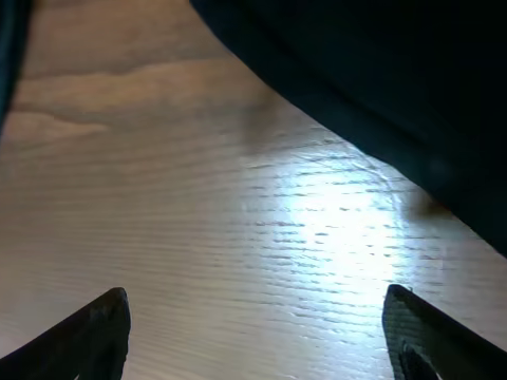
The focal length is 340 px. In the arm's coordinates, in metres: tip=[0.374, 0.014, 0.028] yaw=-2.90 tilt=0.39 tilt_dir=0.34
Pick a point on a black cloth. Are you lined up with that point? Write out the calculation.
Black cloth: pixel (448, 82)
Going straight down, the gripper lands at: (296, 235)
Error right in the image ≈ 0.037 m
Error up in the image ≈ 0.060 m
Image right, in the arm's axes = (cos(yaw), sin(yaw)) = (cos(-2.90), sin(-2.90)) = (-0.971, -0.239)
Image up, in the arm's axes = (-sin(yaw), cos(yaw)) = (0.239, -0.971)
Move = error right * image right + error up * image up = 0.037 * (-0.971, -0.239) + 0.060 * (0.239, -0.971) = (-0.022, -0.067) m
Target = tip + move = (0.374, 0.014) + (-0.022, -0.067) = (0.352, -0.053) m
Length of the move = sqrt((-0.022)^2 + (-0.067)^2) = 0.071 m
Lined up (within 0.02 m)? 0.071 >= 0.02, so no
